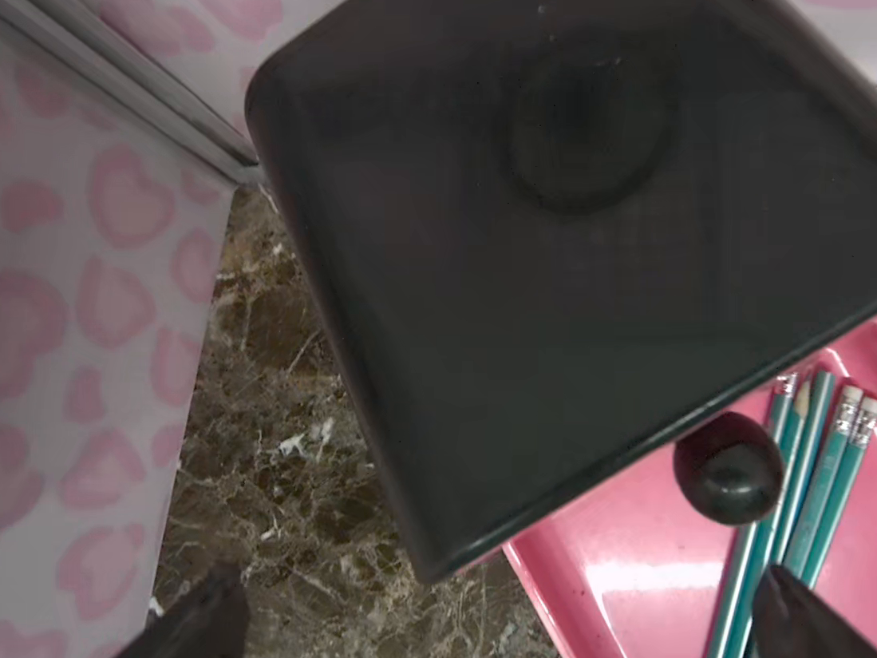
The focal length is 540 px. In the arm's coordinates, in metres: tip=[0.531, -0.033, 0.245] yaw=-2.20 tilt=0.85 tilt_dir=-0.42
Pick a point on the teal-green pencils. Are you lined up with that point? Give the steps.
Teal-green pencils: at (815, 501)
Going straight down, the gripper lands at: (576, 537)
Error right in the picture ≈ 0.102 m
Error up in the picture ≈ 0.014 m
Picture right, in the arm's axes = (cos(yaw), sin(yaw)) = (cos(-2.20), sin(-2.20)) = (-0.589, -0.808)
Picture up, in the arm's axes = (-sin(yaw), cos(yaw)) = (0.808, -0.589)
Move = error right × picture right + error up × picture up = 0.102 × (-0.589, -0.808) + 0.014 × (0.808, -0.589) = (-0.049, -0.091) m
New position = tip + move = (0.531, -0.033) + (-0.049, -0.091) = (0.482, -0.124) m
Length of the move = √((-0.049)² + (-0.091)²) = 0.103 m
Lined up (within 0.02 m)? 0.103 ≥ 0.02, so no
